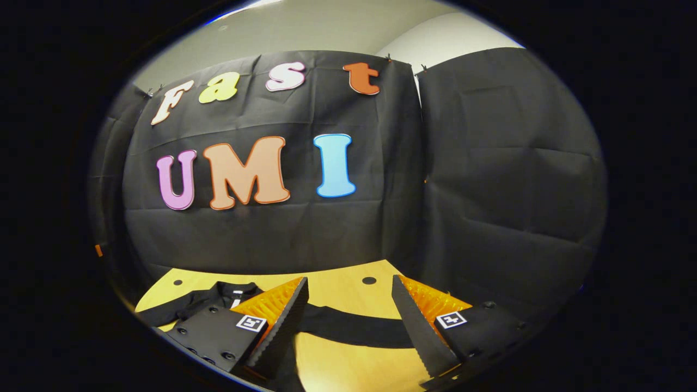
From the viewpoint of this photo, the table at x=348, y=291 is 57.3 centimetres away.
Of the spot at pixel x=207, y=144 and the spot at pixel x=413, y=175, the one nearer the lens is the spot at pixel x=207, y=144.
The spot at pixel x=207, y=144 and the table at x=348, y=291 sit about 89.6 centimetres from each other.
